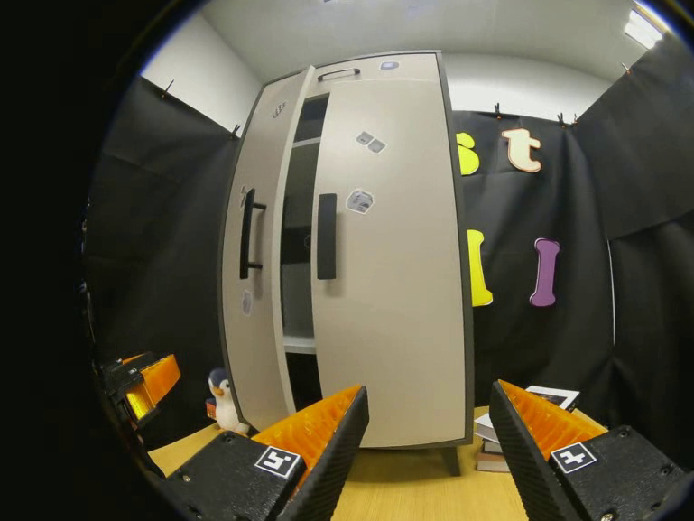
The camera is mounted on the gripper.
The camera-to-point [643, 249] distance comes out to 0.50 m.
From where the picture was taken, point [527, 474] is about 0.05 m away.
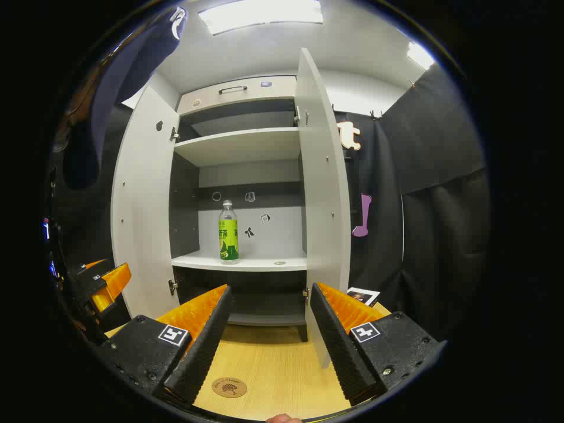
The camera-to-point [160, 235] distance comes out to 0.47 m.
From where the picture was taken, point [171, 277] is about 0.49 m away.
